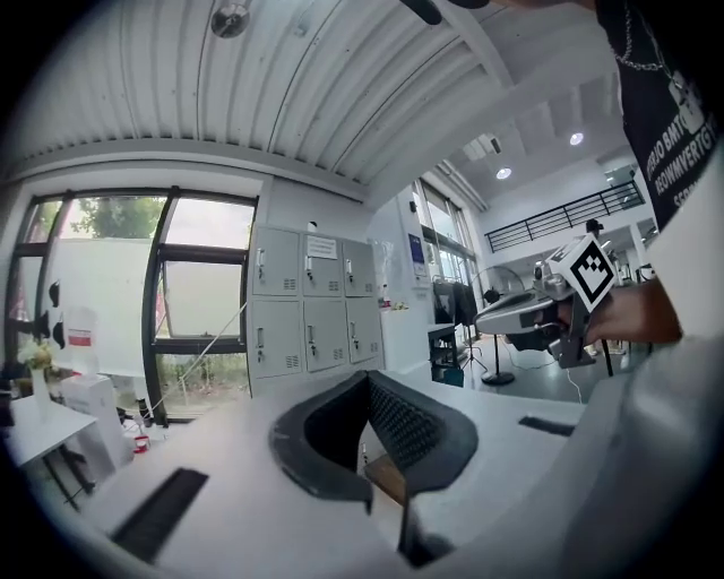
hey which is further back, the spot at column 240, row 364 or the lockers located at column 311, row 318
the spot at column 240, row 364

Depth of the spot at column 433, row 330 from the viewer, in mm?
That's 1747 millimetres.

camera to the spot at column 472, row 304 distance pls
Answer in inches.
I'd estimate 102.5 inches.

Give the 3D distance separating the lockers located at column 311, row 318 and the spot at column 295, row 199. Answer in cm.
130.6 centimetres

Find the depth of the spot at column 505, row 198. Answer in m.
That's 5.177 metres.

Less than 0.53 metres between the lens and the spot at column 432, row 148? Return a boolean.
false

